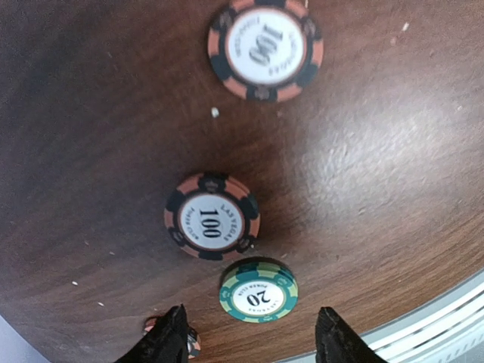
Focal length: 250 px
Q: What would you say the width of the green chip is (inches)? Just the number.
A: 1.5
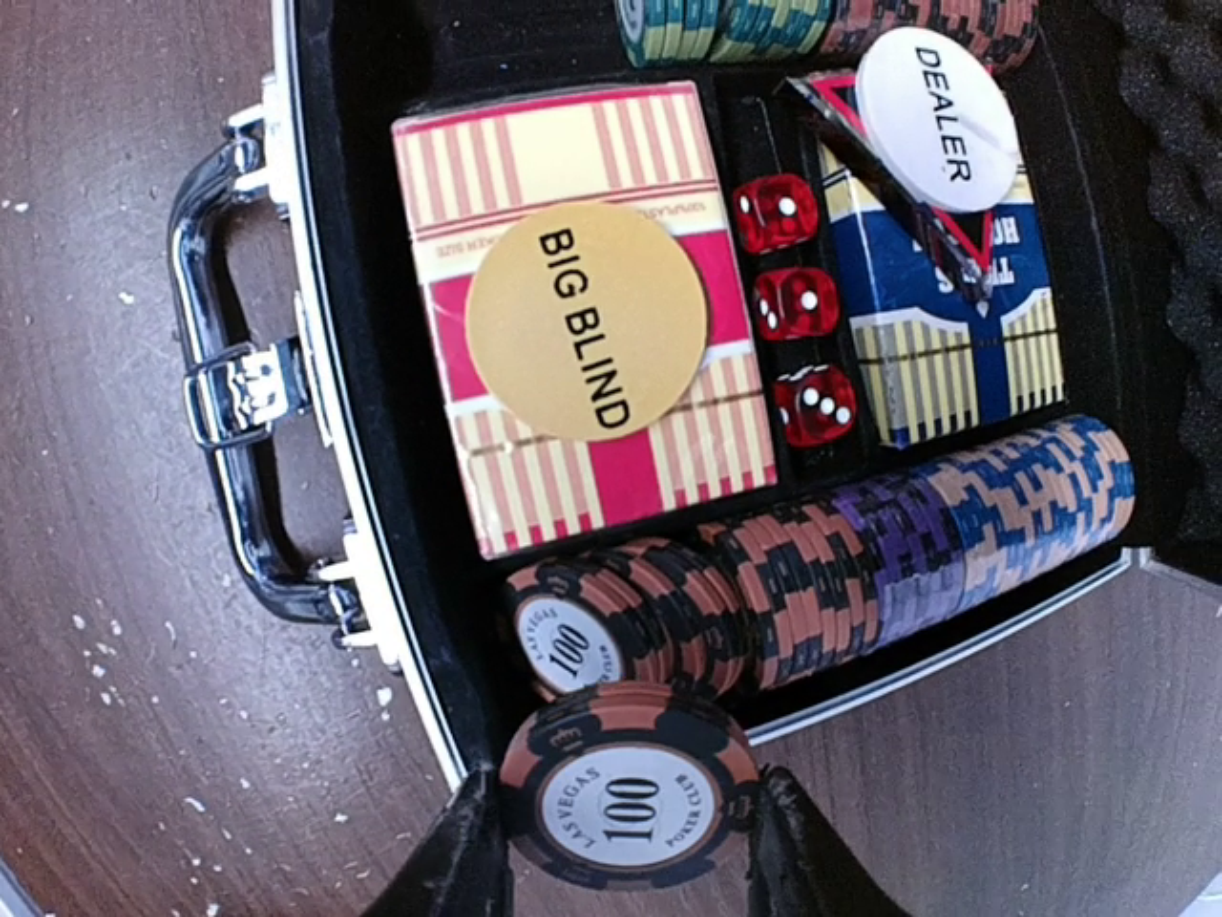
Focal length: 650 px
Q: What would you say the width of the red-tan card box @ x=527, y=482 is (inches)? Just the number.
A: 2.5
